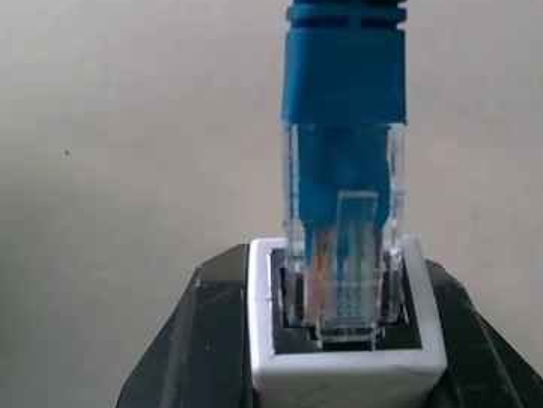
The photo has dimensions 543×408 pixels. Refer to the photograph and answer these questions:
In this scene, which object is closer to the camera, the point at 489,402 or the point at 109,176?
the point at 489,402

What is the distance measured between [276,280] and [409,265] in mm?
17

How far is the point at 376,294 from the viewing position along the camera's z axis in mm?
65

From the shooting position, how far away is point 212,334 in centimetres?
6.8

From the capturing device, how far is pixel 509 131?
124 millimetres

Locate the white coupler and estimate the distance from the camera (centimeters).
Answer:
(345, 375), 6.4 centimeters

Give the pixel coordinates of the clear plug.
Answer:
(345, 247)

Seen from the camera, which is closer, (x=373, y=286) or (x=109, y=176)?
(x=373, y=286)

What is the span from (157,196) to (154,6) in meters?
0.052

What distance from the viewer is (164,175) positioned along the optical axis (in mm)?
114

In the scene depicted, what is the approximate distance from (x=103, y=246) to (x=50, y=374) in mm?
24

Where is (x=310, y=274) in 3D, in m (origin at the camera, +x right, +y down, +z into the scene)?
(0.004, 0.008, 0.064)

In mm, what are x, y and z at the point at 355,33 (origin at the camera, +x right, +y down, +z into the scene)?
(9, -18, 63)

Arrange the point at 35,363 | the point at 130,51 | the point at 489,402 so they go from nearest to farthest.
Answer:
the point at 489,402, the point at 35,363, the point at 130,51

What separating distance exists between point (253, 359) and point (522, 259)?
6.5 cm

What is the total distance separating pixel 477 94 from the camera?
0.128 metres

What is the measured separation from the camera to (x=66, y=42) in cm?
13.0

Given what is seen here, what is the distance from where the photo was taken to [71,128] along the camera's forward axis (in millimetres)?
118

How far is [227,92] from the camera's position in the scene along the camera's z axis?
0.126 meters
